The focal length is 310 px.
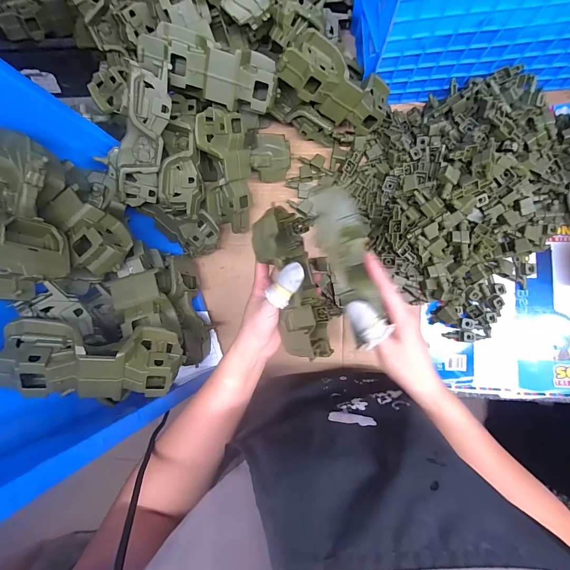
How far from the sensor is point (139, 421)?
1.057 ft

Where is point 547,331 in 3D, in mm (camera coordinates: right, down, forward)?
(442, 78, 518)

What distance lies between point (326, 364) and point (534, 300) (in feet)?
1.22

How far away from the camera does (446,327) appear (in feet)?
1.77

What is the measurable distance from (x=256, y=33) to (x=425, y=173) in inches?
13.32

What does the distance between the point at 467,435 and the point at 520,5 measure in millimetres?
494

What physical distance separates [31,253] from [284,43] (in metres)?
0.43

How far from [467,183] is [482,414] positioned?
3.225ft

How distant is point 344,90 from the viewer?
45.6 cm

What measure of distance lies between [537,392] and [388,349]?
1.314ft

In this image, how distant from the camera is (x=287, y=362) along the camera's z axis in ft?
1.75

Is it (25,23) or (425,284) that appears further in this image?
(25,23)

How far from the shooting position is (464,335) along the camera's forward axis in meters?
0.52

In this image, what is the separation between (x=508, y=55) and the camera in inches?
17.80

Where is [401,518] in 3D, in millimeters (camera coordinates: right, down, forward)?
(69, 138, 183)

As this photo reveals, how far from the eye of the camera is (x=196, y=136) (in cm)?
46.4

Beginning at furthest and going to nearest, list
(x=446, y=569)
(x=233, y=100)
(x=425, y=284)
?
(x=425, y=284)
(x=233, y=100)
(x=446, y=569)

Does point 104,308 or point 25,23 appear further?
point 25,23

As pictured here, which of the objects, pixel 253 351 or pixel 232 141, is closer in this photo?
pixel 253 351

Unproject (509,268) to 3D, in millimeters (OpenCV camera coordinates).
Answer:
(373, -27, 512)

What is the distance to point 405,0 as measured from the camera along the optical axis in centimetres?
35.9

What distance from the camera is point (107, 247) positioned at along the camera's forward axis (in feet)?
1.27

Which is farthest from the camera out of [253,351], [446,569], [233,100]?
[233,100]
